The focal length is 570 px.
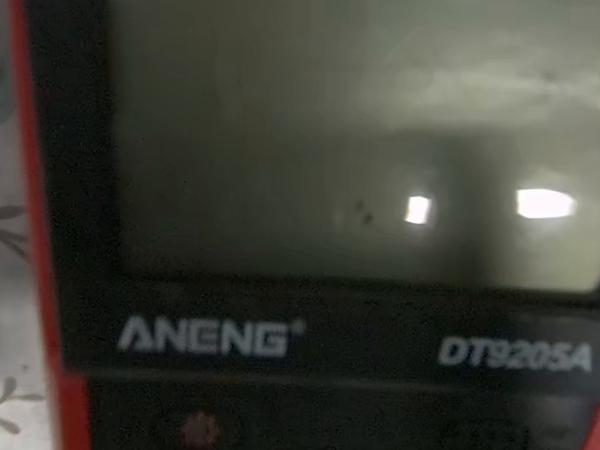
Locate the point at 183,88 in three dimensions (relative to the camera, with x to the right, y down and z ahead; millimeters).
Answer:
(-13, -14, 64)

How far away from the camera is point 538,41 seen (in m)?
0.064

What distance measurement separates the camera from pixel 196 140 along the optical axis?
0.067 metres

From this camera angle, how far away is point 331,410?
0.082 metres

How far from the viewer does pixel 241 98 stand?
0.066 metres

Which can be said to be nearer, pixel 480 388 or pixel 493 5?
pixel 493 5

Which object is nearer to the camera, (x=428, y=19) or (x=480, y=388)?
(x=428, y=19)

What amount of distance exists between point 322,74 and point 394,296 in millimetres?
29

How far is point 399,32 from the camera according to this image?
6.3 cm

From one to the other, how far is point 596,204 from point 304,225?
0.115 ft

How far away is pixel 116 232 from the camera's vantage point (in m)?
0.070

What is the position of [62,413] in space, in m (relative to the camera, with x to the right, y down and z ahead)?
(-0.035, 0.026, 0.080)

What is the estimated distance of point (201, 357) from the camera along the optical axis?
77 millimetres

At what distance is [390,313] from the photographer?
0.077 metres

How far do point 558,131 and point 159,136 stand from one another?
4.5 centimetres

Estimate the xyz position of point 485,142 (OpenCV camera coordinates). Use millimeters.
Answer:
(21, -9, 69)

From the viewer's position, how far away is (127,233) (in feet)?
0.231
